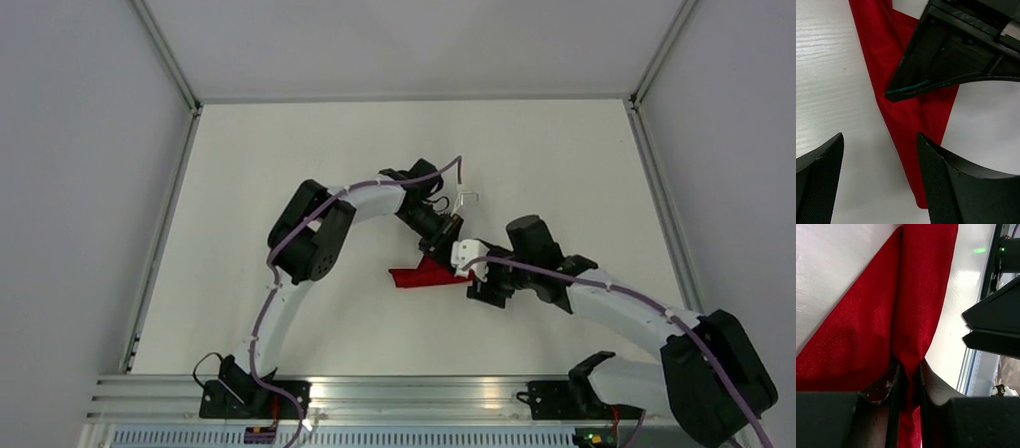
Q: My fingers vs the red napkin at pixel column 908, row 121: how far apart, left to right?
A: Right by 2.9 cm.
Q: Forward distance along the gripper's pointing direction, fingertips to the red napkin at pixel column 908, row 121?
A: 3.2 cm.
